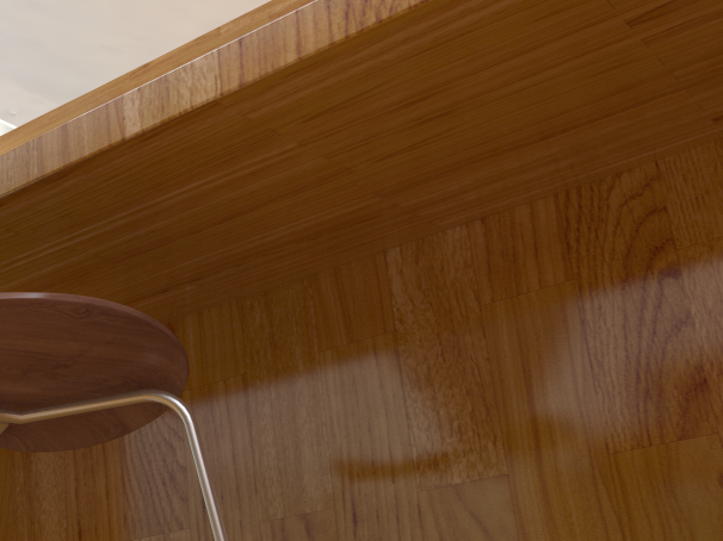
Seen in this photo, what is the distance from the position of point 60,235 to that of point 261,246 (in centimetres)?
24

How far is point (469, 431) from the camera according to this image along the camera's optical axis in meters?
1.21

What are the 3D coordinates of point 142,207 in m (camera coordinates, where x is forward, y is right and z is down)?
(1.11, -0.23, -0.07)

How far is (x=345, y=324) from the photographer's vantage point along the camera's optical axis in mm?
1340

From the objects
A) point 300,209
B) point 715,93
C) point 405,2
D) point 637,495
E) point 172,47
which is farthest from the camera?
point 172,47

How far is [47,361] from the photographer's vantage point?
0.90 meters

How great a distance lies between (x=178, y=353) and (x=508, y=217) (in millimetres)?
451

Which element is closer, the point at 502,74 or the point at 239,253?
the point at 502,74

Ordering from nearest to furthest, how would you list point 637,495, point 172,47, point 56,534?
point 637,495 → point 56,534 → point 172,47

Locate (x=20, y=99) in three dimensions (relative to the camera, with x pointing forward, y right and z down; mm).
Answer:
(9092, -2947, -1482)

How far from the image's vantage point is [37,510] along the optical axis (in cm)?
158

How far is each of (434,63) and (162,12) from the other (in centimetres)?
651

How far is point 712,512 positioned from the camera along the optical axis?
1.05m

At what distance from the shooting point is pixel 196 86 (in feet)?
3.04

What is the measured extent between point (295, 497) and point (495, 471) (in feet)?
0.91

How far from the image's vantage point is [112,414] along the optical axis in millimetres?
1063

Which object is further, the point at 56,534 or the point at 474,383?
the point at 56,534

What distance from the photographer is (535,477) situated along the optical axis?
116 cm

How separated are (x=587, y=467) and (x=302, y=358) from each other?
407mm

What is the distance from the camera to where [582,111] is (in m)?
1.02

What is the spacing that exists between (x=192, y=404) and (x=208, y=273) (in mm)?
220

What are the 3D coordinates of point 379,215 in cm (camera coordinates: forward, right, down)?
(121, 2, -6)

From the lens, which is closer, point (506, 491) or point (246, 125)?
point (246, 125)
